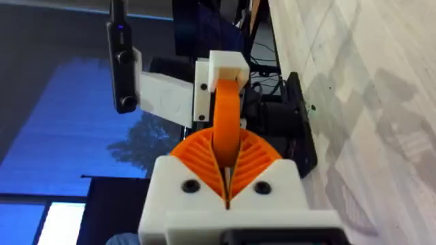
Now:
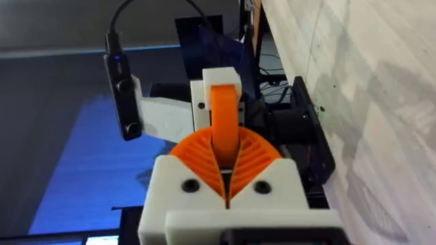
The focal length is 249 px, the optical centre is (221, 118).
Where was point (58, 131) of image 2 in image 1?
[30, 89]
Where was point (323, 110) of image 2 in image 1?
[314, 109]
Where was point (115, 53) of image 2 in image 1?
[119, 22]
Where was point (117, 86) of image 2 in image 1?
[118, 56]
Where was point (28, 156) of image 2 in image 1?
out of view
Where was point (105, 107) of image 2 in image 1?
[85, 71]
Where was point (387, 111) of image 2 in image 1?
[379, 119]
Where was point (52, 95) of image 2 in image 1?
[26, 50]
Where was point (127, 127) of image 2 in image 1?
[122, 100]
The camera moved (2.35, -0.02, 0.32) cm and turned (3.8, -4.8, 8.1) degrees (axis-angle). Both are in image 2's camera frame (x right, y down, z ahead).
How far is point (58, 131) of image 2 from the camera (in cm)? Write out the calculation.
In image 1: (30, 89)
Lens distortion: small
Corrected for the turn = (30, 89) rotated by (-3.8, 4.8, -8.1) degrees = (61, 131)
Parallax in x = 61 - 58 = 3 px, too small to triangulate
Depth by eye ≈ 299.7 cm
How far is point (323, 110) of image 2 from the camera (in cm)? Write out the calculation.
In image 1: (314, 109)
Lens distortion: small
Corrected for the turn = (314, 109) rotated by (-3.8, 4.8, -8.1) degrees = (337, 110)
Parallax in x = 337 - 323 = 14 px
Pixels from centre = 337 - 221 = 116 px
Depth = (focal length · move right - pixels from centre · move ahead) / parallax = (249 · 2.35 - 116 · 0.32) / 14 = (585.15 - 37.12) / 14 = 548.03 / 14 = 39.1 cm
